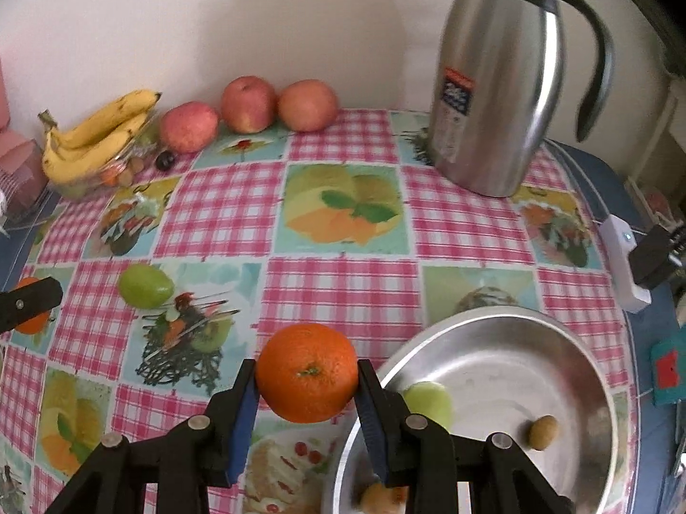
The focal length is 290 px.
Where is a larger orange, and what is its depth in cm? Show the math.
Pixel: (306, 372)
Edges: (255, 373), (357, 373)
Span in the image = 357 - 255 = 102 px
True span ~ 3.7 cm
Depth = focal length * true span / span in the image = 290 * 3.7 / 102 = 10.5 cm
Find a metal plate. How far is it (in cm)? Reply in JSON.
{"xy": [510, 366], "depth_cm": 17.4}
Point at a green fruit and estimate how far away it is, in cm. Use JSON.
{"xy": [144, 286], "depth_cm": 21.2}
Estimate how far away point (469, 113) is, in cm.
19.1
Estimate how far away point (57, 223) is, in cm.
32.2
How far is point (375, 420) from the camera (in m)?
0.08
